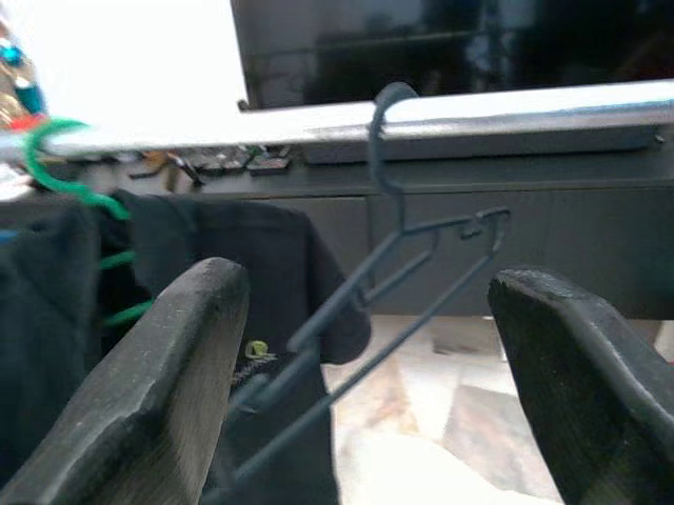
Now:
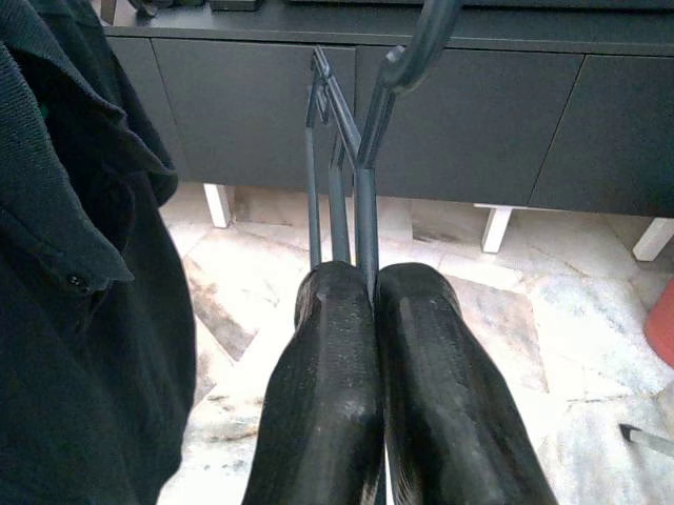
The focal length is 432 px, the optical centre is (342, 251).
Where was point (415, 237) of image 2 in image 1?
[435, 350]
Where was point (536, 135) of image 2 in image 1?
[527, 255]
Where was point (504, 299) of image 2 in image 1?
hidden
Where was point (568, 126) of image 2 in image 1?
[553, 246]
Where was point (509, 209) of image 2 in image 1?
hidden
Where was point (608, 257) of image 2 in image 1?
hidden
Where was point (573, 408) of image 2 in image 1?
out of view
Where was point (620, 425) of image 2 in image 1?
out of view
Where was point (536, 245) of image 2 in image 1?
hidden
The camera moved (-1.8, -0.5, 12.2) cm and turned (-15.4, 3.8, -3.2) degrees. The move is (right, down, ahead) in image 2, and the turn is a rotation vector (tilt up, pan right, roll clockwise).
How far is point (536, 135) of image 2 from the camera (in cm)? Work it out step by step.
Match in image 1: (527, 255)
Lens distortion: small
Without the rotation = (527, 255) rotated by (15.4, -3.8, 3.2) degrees = (502, 148)
Parallax in x = 502 - 536 = -34 px
Pixels from centre = 502 - 342 = 160 px
Depth = (focal length × move right - pixels from centre × move ahead) / parallax = (432 × (-1.8) - 160 × 12.2) / (-34) = (-777.6 - 1952) / (-34) = -2729.6 / (-34) = 80.3 cm
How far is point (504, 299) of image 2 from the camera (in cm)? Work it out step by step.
Match in image 1: hidden, so can't triangulate
Estimated depth ≈ 100.6 cm
